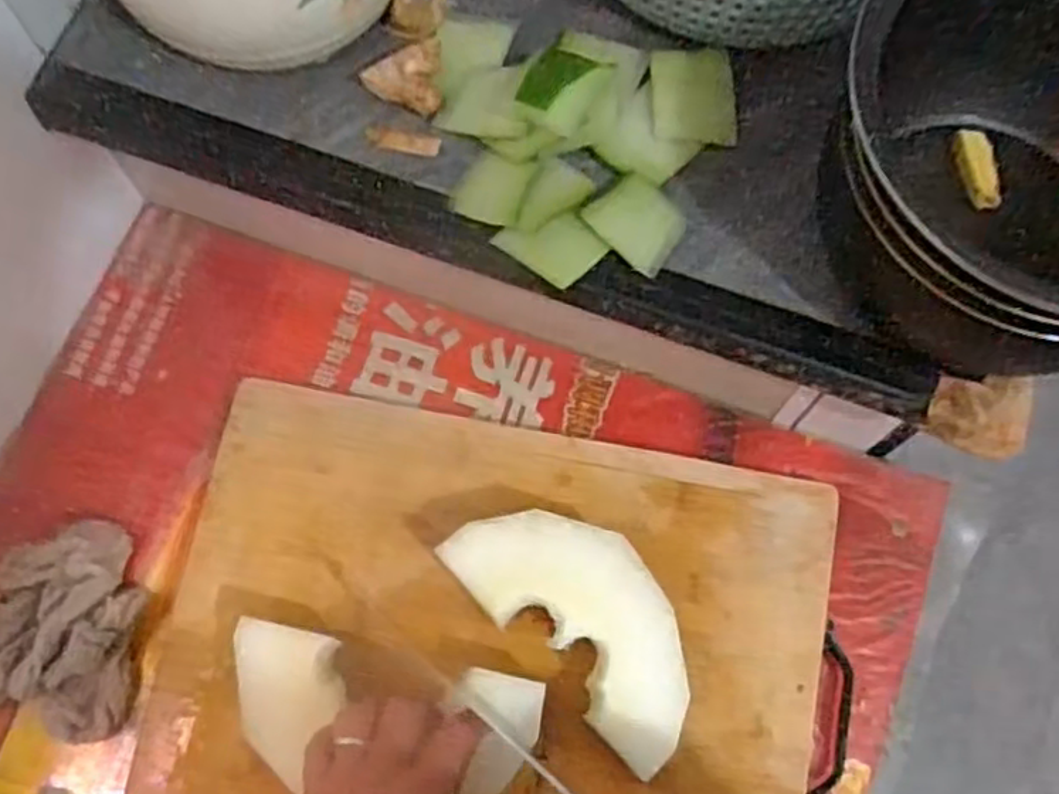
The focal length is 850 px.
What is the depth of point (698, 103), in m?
0.46
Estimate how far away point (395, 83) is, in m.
0.46
